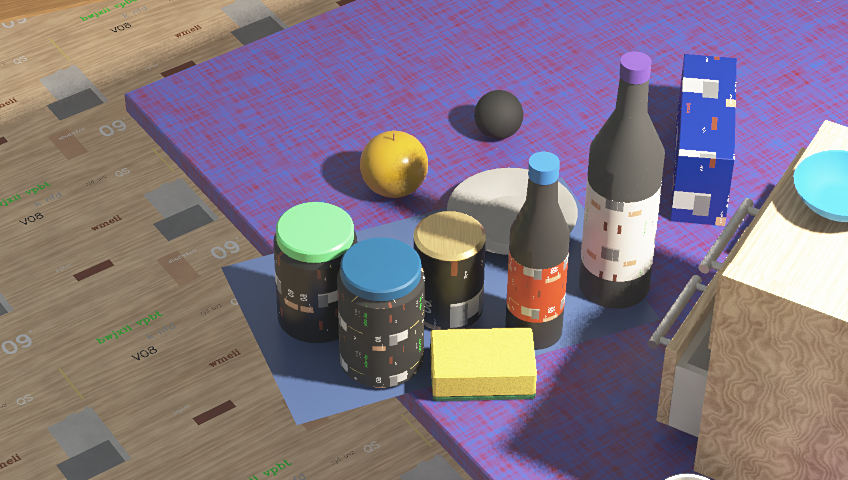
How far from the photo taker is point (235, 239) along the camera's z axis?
10.591ft

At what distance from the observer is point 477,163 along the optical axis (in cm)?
235.7

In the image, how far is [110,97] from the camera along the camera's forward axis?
137.20 inches

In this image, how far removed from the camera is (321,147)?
2376 millimetres

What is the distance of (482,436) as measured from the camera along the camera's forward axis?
2052mm

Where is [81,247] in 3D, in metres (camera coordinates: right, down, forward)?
(-0.533, 0.012, 3.212)

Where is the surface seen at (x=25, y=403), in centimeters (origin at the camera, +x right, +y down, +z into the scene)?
(-57.3, 23.5, 297.0)

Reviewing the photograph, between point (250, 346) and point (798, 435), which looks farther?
point (250, 346)

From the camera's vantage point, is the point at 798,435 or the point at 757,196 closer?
the point at 798,435

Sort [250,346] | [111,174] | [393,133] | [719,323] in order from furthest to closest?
1. [111,174]
2. [250,346]
3. [393,133]
4. [719,323]

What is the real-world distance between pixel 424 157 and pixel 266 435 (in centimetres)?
77.4

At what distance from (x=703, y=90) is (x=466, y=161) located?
280 mm

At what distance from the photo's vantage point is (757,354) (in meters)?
1.879

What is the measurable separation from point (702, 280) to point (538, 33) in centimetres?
46.5

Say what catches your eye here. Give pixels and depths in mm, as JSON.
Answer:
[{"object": "can", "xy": [451, 269], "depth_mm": 2092}, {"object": "jar", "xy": [310, 269], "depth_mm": 2065}]

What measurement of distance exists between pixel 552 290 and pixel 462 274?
0.305 ft

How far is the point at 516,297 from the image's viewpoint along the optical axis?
2.101 meters

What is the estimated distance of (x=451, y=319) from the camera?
84.27 inches
